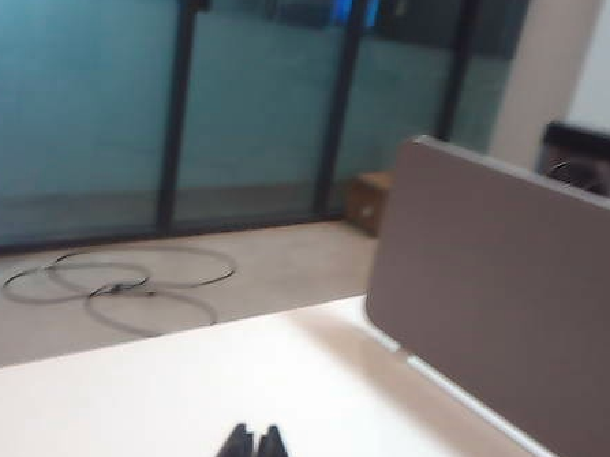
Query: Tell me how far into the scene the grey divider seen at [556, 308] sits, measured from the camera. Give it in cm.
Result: Along the camera's viewing axis, the grey divider seen at [556, 308] is 76.8 centimeters out.
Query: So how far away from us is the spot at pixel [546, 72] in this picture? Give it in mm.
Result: The spot at pixel [546, 72] has a depth from the camera of 2179 millimeters.
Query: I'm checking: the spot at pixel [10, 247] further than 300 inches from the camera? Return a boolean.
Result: False
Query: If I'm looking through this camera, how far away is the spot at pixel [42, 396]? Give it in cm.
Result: In this image, the depth of the spot at pixel [42, 396] is roughly 78.8 centimeters.
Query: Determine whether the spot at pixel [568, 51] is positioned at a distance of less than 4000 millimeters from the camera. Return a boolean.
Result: True
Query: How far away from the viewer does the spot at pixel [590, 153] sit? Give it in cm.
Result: From the viewpoint of this photo, the spot at pixel [590, 153] is 113.7 centimeters away.
